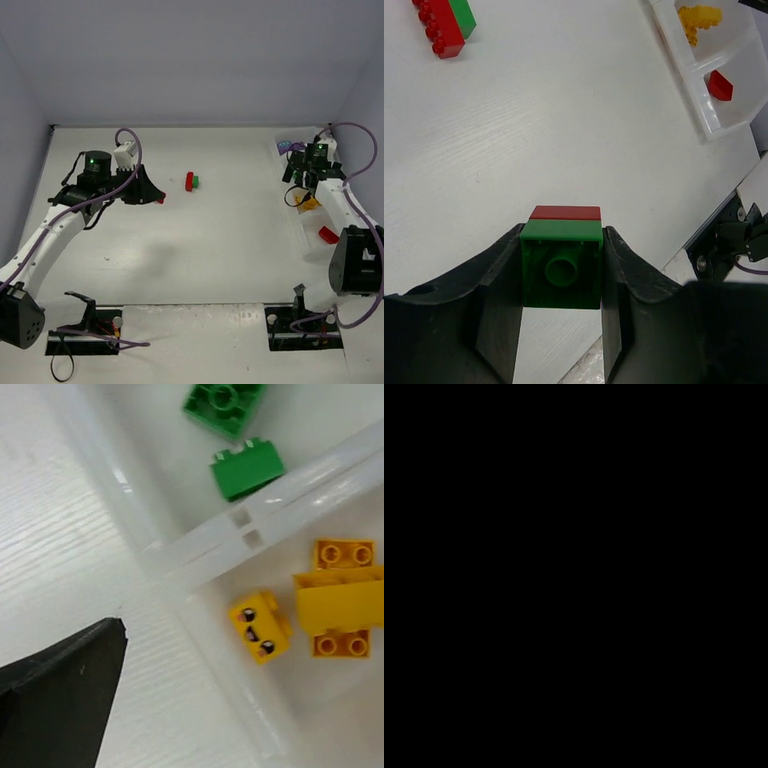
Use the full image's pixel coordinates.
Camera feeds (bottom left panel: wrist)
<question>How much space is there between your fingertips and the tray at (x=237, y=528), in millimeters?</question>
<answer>49</answer>
